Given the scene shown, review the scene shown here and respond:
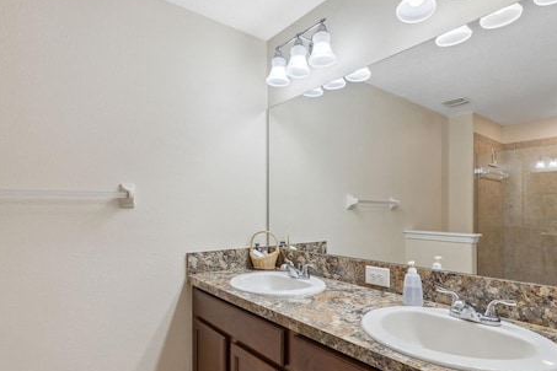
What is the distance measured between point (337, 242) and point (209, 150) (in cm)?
90

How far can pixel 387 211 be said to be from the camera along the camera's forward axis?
1.60 m

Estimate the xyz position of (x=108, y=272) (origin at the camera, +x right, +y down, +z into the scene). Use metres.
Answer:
(-0.82, 0.42, 1.62)

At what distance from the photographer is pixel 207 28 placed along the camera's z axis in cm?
205

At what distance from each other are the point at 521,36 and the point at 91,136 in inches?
70.4

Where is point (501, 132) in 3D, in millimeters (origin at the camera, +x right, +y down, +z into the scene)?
(795, -187, 1212)

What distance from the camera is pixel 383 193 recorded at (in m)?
1.65

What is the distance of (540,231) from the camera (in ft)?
3.55

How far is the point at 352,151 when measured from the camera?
72.3 inches

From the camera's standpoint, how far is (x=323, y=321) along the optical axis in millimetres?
1087

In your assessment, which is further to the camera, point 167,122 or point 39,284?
point 167,122

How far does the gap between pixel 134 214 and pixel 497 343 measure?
1.60 metres

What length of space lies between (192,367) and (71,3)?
1919mm

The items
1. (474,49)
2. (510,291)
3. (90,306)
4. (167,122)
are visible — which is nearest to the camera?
(510,291)

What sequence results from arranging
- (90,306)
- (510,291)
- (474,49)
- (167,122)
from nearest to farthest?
(510,291) < (474,49) < (90,306) < (167,122)

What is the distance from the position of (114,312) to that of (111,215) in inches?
18.7

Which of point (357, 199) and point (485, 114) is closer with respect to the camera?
point (485, 114)

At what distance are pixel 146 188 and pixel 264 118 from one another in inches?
35.6

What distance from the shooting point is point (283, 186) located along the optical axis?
85.3 inches

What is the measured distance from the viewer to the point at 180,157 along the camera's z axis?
1882 mm

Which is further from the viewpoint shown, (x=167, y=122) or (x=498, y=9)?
(x=167, y=122)

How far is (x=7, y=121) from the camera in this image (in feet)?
4.75

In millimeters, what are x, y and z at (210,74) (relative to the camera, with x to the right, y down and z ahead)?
(-395, -643, 2041)
